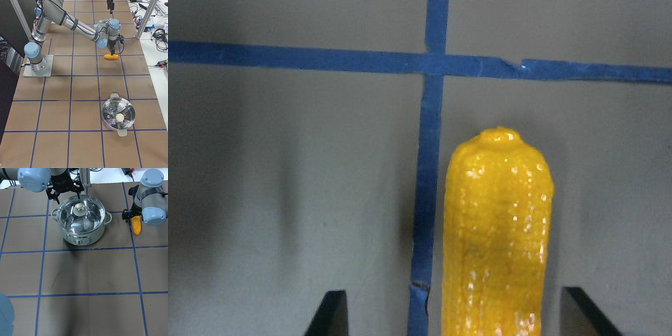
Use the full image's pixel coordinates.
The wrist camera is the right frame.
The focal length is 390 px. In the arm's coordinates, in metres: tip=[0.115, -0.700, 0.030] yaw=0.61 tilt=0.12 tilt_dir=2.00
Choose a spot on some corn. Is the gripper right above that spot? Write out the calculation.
Corn: pixel (497, 245)
Where the gripper would land: (452, 304)
Error right in the image ≈ 0.018 m
Error up in the image ≈ 0.025 m
Image right, in the arm's axes = (cos(yaw), sin(yaw)) = (cos(0.61), sin(0.61)) = (0.820, 0.573)
Image up, in the arm's axes = (-sin(yaw), cos(yaw)) = (-0.573, 0.820)
Move = error right · image right + error up · image up = 0.018 · (0.820, 0.573) + 0.025 · (-0.573, 0.820) = (0.000, 0.031) m
New position = tip + move = (0.115, -0.700) + (0.000, 0.031) = (0.115, -0.669) m
Distance to move = √(0.000² + 0.031²) = 0.031 m
Lined up (within 0.02 m)? 0.031 ≥ 0.02, so no
